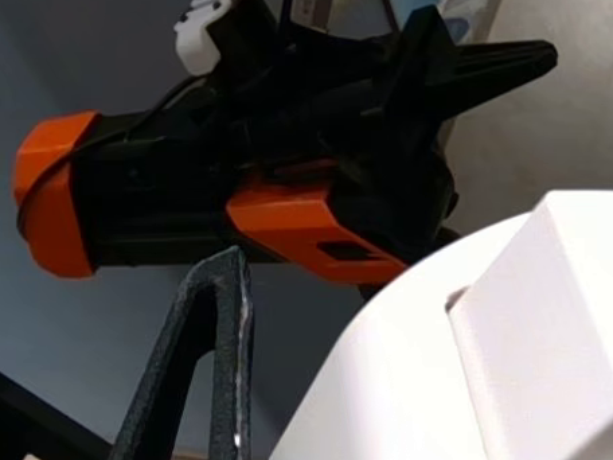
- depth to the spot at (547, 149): 198 cm.
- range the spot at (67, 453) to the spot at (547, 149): 177 cm.
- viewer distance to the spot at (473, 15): 238 cm.
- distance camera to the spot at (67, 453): 35 cm.
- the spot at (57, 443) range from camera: 35 cm.
